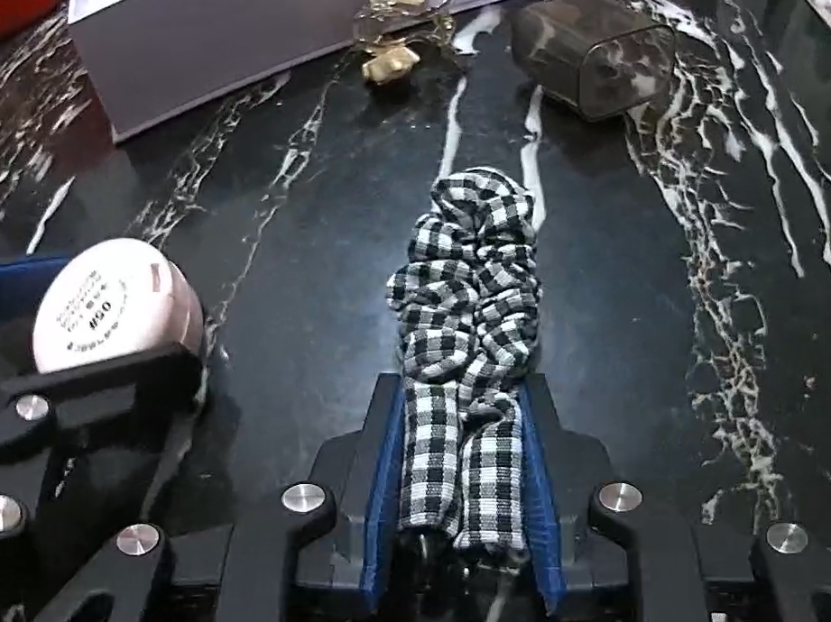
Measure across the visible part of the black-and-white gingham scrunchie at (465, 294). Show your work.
Physical size ≈ 2.7 cm
Edge pixels: (401, 355), (528, 362)
Size in pixels = √((528 − 401)² + (362 − 355)²) = 127 px
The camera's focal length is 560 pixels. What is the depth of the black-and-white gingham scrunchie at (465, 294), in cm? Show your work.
Depth = focal length × physical size / size in pixels = 560 × 2.7 / 127 = 11.9 cm
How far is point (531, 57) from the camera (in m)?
0.192
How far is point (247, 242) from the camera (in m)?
0.165
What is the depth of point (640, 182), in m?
0.178
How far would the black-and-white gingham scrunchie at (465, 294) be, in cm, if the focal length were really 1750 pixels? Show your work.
Depth = focal length × physical size / size in pixels = 1750 × 2.7 / 127 = 37.2 cm
